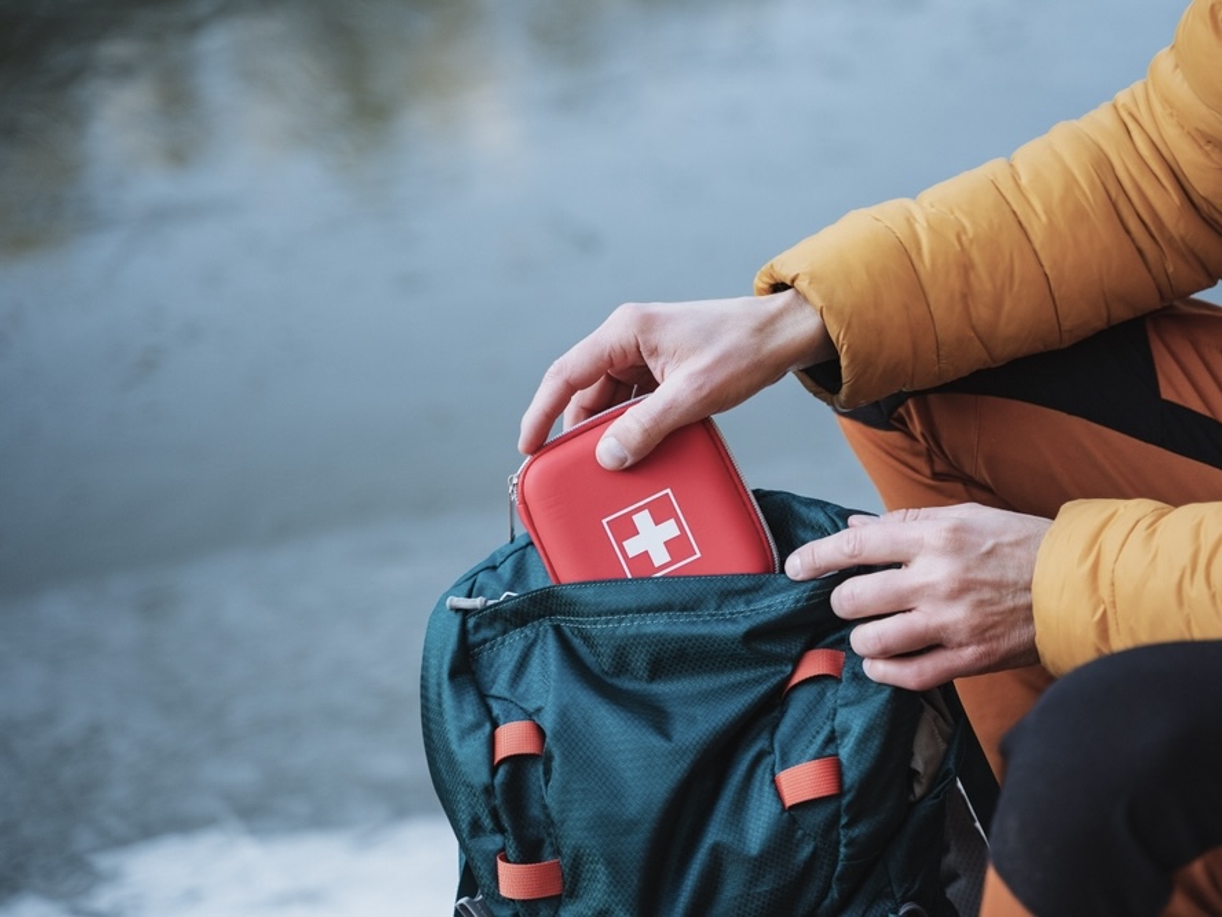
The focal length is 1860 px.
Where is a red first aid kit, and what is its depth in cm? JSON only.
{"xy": [641, 507], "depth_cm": 100.9}
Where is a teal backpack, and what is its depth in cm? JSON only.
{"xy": [690, 746], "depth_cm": 93.5}
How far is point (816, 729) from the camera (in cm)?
94.9
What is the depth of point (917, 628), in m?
0.95
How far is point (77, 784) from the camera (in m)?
1.34
